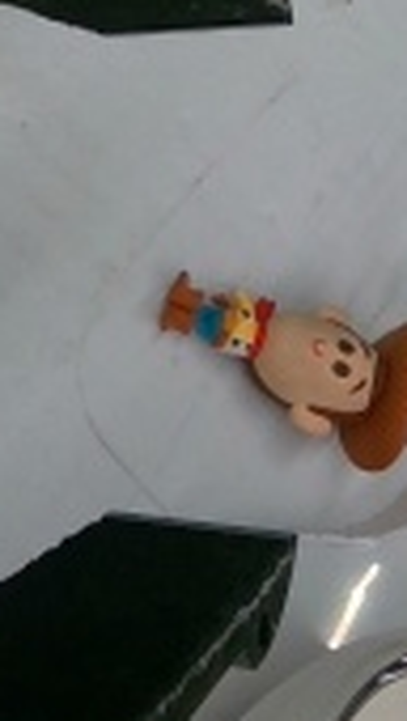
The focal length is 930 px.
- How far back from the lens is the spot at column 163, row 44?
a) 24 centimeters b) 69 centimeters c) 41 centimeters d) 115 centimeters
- a
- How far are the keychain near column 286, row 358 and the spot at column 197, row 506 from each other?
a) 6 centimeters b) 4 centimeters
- b
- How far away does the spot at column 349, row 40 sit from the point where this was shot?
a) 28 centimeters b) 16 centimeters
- a
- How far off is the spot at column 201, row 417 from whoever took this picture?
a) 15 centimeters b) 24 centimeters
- b
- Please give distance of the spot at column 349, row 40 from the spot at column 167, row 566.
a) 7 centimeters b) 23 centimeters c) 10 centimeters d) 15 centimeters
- b
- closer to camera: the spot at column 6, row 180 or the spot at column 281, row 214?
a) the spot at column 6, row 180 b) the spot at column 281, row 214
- a
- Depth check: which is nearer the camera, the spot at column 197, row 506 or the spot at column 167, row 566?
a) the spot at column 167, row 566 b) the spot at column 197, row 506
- a
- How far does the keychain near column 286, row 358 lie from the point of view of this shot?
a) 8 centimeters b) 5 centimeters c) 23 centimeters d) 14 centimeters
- c
